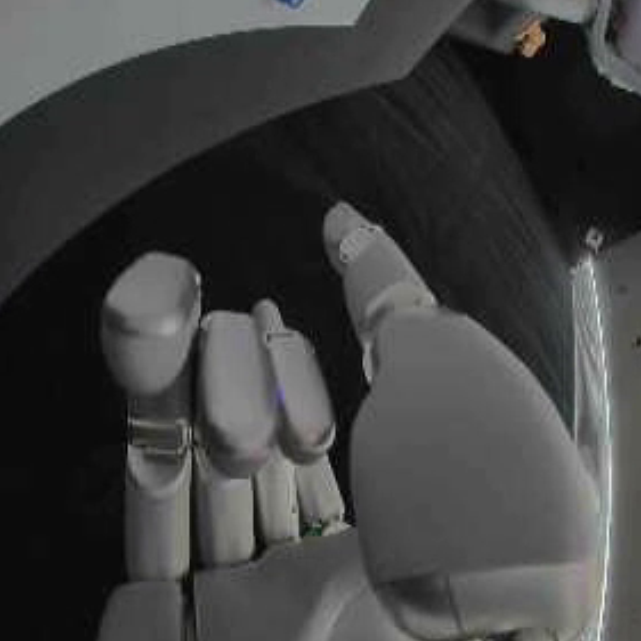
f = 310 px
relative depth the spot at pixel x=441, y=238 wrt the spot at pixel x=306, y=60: 83.3 cm
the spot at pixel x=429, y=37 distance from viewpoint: 54.7 cm
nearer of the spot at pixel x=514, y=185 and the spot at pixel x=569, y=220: the spot at pixel x=514, y=185
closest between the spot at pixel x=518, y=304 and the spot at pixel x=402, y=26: the spot at pixel x=402, y=26
